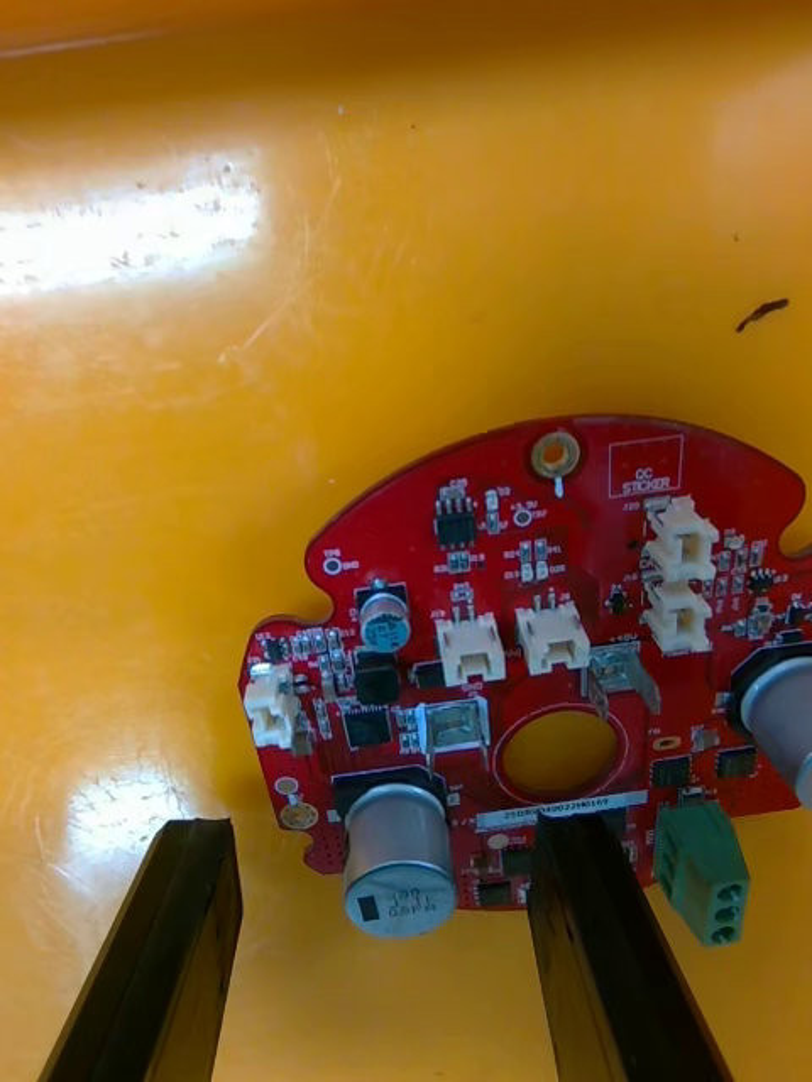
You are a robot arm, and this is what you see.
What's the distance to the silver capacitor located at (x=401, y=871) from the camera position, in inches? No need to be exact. 4in
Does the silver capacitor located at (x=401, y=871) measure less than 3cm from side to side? Yep
